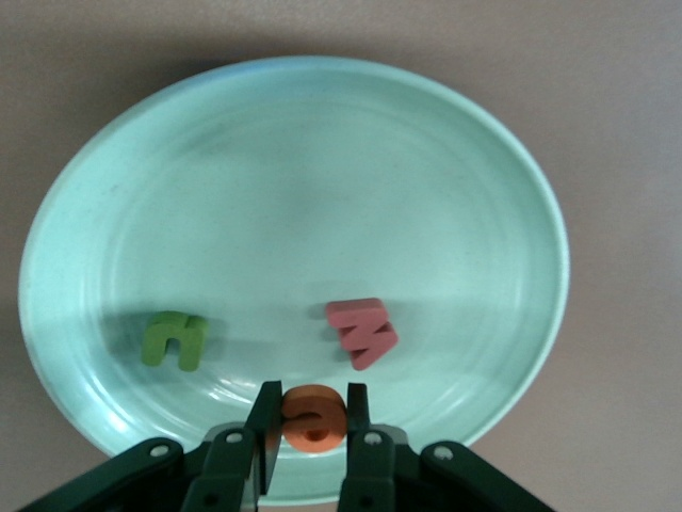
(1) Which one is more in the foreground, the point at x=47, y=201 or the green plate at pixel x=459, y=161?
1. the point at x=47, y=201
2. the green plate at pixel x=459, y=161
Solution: 1.
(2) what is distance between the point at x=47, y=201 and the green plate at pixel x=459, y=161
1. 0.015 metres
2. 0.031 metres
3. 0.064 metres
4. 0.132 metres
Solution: 4.
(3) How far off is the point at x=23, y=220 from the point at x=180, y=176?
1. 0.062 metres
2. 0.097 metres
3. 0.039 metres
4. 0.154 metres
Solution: 1.
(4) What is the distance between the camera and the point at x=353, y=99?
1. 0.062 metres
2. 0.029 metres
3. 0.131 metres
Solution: 3.
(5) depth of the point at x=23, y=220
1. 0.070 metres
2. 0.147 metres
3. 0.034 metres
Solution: 2.
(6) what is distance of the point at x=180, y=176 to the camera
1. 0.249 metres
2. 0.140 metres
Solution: 2.
